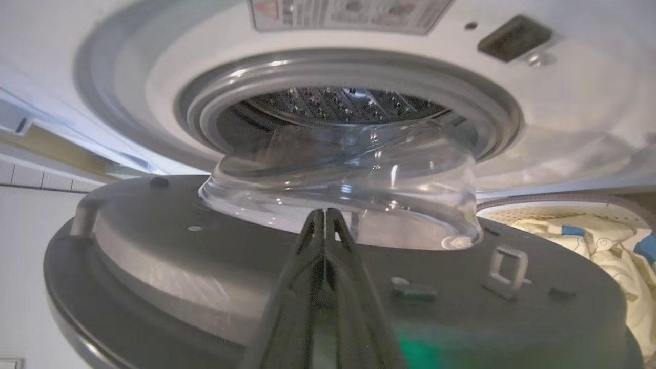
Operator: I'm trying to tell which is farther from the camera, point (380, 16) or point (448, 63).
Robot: Point (448, 63).
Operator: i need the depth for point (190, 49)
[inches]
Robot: 4.7 inches.
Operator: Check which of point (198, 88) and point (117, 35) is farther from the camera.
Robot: Point (198, 88).
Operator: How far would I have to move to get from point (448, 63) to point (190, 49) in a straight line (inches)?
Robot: 4.8 inches.
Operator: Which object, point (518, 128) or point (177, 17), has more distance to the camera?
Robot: Point (518, 128).
